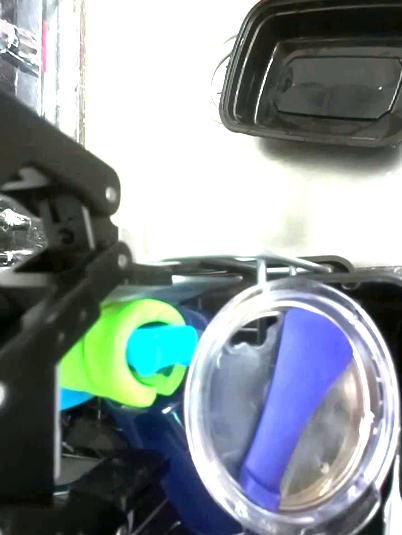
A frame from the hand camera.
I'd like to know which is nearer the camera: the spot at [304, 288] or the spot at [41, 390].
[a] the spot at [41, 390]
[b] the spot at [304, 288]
[a]
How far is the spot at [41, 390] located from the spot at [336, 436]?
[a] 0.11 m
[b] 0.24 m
[a]
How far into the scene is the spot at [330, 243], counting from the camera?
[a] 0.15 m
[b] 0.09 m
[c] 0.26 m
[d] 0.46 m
[d]
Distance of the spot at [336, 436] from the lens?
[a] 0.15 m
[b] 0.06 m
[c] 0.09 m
[a]
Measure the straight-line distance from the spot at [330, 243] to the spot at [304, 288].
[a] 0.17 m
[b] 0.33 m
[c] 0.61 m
[b]
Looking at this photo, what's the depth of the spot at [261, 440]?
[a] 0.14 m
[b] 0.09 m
[a]
